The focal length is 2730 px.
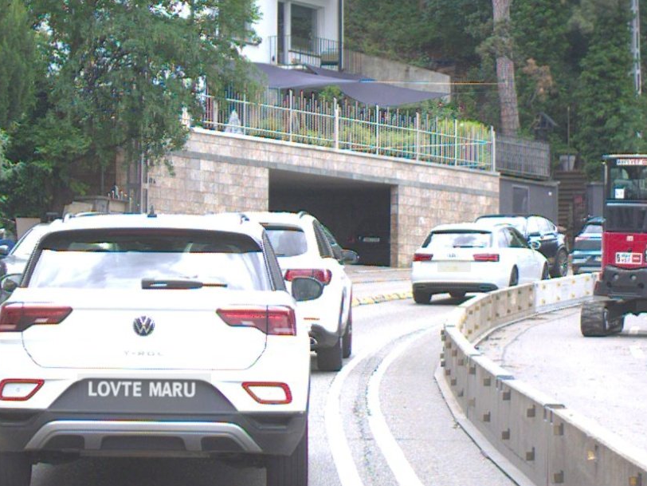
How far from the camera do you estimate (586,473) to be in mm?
14637

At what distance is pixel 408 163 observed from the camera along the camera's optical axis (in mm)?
70885

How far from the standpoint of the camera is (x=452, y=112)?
258 ft

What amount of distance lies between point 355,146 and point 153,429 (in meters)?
65.3

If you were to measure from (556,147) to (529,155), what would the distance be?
4.68ft

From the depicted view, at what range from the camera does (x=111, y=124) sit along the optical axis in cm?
5729

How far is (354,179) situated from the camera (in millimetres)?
71713

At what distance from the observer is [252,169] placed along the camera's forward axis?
6439cm

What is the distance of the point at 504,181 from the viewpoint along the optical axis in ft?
247

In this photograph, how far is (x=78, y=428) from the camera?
45.0ft

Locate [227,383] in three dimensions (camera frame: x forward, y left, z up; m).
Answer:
(13.79, 0.48, -0.70)

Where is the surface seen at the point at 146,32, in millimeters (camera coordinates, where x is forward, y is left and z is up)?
(56581, 3671, 4342)

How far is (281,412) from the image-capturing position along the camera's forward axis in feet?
45.3

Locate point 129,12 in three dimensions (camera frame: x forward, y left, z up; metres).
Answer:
(58.90, 4.18, 4.94)

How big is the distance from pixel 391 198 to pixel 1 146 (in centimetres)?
3180

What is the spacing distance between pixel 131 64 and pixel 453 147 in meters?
15.5

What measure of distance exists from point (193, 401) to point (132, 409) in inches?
13.1
